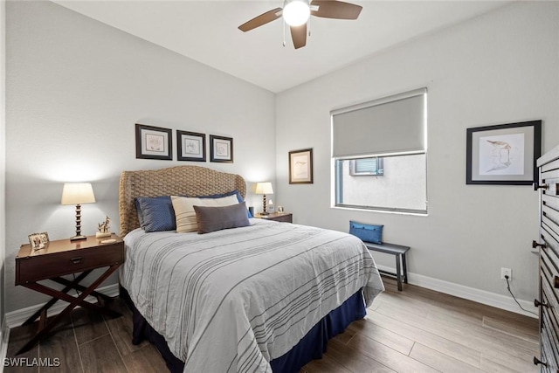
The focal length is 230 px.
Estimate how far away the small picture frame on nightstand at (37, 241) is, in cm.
193.3
